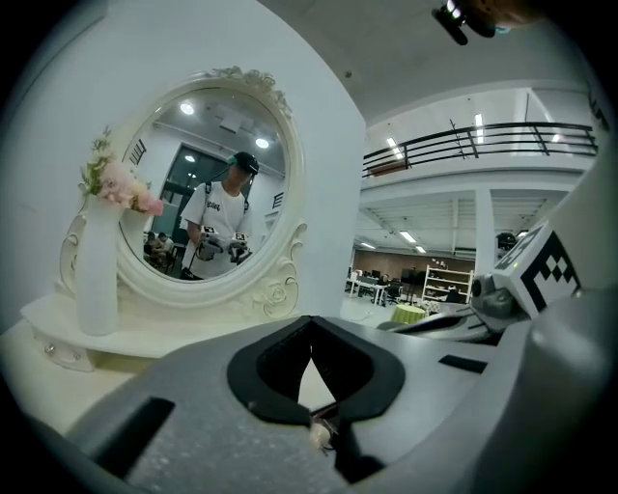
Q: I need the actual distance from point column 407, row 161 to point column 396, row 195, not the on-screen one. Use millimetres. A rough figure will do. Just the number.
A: 806
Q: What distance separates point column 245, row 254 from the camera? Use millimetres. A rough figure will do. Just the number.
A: 359
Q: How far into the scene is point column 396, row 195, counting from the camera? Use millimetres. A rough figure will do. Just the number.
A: 2184
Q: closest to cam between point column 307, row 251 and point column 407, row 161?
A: point column 307, row 251
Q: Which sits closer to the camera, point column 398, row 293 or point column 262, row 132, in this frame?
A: point column 262, row 132
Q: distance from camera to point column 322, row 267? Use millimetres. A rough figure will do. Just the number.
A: 548
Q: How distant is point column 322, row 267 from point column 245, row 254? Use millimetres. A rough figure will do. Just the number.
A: 292
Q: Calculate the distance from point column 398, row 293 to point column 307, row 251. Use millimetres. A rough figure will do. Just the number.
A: 5685
